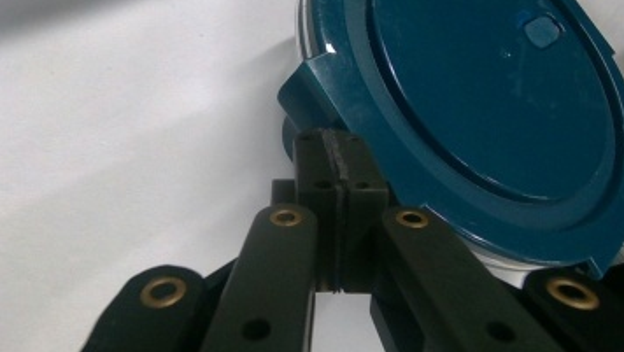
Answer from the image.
Please tell me the depth of the surface at 603,23 as seen from the camera. (in millimetres)

332 mm.

How far away does the dark teal lid near 491,91 sit from the point where this was shot, in millimetres?

127 mm.

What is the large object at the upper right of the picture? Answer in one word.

Lid

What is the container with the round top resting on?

It is resting on a plain white surface.

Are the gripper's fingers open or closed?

closed

Looking at this photo, is the surface at 9,188 or the surface at 558,76 farther from where the picture was taken?

The surface at 558,76.

what is distance between the surface at 9,188 and the surface at 558,76
(in millimetres)

200 mm.

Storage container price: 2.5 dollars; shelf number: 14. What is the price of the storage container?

The storage container costs 2.5 dollars.

